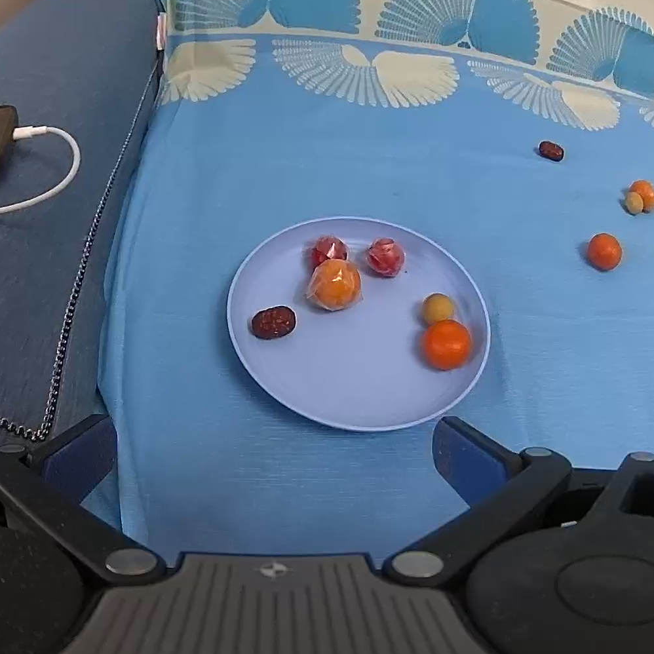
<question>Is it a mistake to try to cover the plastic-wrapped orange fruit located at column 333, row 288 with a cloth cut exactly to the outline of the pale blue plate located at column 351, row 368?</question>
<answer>No.</answer>
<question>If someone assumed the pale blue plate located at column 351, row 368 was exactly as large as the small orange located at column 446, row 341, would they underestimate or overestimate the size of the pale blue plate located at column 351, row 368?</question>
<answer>Underestimate.</answer>
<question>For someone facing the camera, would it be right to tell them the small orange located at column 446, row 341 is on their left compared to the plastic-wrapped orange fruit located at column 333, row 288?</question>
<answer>Yes.</answer>
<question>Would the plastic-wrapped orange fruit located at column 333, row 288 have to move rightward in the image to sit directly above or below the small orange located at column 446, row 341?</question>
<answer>Yes.</answer>
